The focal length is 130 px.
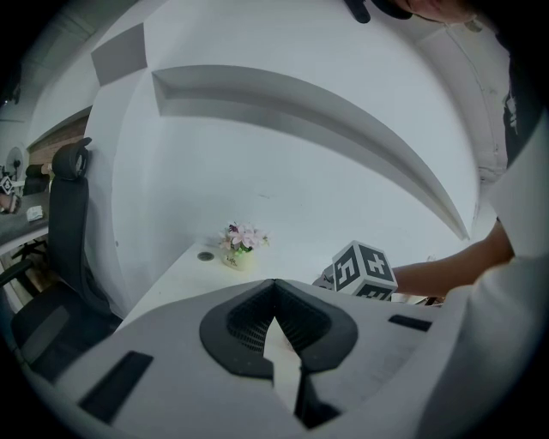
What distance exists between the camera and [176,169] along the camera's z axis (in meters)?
0.48

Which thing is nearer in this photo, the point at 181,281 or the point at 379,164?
the point at 181,281

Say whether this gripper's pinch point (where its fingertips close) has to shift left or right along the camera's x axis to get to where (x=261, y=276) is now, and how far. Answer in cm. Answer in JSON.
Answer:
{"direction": "left", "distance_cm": 5.6}

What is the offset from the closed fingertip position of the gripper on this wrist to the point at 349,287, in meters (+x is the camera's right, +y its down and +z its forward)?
(0.085, 0.033, 0.024)

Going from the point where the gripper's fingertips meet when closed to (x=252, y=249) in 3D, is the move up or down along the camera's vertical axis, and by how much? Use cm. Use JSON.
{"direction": "down", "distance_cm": 7.2}

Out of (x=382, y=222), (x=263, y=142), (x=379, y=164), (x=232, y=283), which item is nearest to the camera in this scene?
(x=232, y=283)

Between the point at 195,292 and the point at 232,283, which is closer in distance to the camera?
the point at 195,292

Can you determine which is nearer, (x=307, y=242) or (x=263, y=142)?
(x=263, y=142)

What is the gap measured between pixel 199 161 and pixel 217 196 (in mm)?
175

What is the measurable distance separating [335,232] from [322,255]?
0.15 m

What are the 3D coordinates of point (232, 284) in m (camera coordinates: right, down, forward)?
(-0.140, 0.225, 0.395)

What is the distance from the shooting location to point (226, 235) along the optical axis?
41.6 centimetres

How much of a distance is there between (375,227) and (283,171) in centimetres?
64.1

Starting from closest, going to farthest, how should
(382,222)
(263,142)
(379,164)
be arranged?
1. (263,142)
2. (379,164)
3. (382,222)

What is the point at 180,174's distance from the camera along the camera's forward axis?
0.49 metres

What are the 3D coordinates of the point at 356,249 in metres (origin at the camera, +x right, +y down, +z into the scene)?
(0.113, 0.043, 0.157)

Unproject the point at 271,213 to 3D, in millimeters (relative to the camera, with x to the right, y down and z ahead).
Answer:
(-9, -20, 576)

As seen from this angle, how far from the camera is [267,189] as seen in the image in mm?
548

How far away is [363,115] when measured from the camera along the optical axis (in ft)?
1.24

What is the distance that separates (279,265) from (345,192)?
0.48 m

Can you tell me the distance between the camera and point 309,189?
56.8 cm

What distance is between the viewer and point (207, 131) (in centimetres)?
45.9

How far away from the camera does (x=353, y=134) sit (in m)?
0.52

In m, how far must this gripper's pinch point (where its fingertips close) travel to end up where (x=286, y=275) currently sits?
0.45

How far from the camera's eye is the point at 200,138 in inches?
18.22

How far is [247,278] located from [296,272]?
228mm

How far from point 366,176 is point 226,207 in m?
0.72
